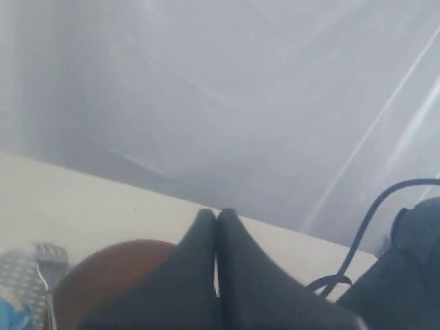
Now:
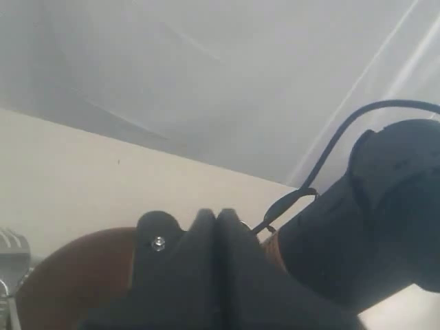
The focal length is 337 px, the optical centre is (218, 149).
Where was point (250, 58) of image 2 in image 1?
[262, 112]
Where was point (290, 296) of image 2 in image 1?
on the gripper
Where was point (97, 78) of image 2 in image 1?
[116, 130]
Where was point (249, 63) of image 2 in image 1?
[261, 117]
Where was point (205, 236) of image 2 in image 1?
on the gripper
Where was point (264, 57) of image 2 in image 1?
[275, 111]
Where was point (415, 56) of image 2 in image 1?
[423, 112]
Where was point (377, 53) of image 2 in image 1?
[385, 109]
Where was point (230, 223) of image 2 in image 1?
on the gripper
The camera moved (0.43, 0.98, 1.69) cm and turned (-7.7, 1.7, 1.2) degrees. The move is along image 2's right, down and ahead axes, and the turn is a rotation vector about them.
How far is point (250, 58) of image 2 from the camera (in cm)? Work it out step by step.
In image 1: (262, 112)
Lens distortion: small
With the camera's turn undone = (262, 112) rotated by (7.7, -1.7, -1.2) degrees = (252, 65)
Shift in y = 65 - 58 = 7 px, too small to triangulate
Depth ~ 76.9 cm
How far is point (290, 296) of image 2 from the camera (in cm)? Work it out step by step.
In image 1: it moves with the camera, so can't triangulate
Depth ~ 6.4 cm
